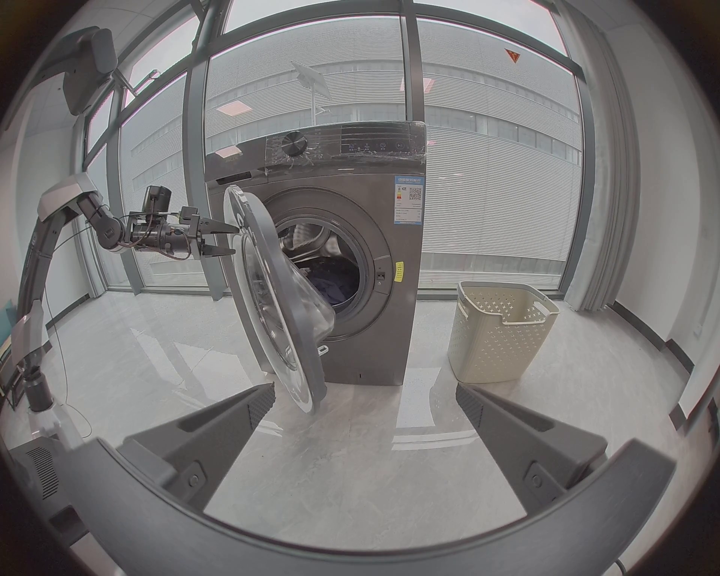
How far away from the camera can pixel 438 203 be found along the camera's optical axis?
1.061 m

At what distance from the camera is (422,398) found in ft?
2.144

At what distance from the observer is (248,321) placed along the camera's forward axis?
0.623 m

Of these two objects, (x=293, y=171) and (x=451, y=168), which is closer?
(x=293, y=171)

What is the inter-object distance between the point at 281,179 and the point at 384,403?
773mm

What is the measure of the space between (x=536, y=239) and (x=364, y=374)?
1481 millimetres

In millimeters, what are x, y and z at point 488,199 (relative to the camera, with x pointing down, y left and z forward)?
(-549, -788, 1018)

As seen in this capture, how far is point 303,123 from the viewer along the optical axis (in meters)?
0.929

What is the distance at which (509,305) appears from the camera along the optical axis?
0.764 metres

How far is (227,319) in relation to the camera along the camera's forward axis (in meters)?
1.127

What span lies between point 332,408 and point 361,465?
0.749 ft

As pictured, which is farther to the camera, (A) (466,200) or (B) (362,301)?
(A) (466,200)

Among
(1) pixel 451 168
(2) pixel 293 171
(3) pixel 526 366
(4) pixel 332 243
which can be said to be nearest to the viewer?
(2) pixel 293 171

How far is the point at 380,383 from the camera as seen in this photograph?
69.7cm

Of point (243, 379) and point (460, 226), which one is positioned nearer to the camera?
point (243, 379)

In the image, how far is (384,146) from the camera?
36.4 cm

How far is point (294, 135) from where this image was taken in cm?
36.3

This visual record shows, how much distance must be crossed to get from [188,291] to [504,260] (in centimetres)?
268.8

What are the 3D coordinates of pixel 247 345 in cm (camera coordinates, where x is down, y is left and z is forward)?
(30.4, 60.0, 92.0)

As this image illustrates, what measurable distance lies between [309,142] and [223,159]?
25.0cm

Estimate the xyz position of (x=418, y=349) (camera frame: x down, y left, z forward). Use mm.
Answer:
(298, -276, 898)

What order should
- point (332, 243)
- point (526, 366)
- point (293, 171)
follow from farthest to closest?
point (526, 366) > point (332, 243) > point (293, 171)

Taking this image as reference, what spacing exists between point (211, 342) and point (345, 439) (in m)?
0.908
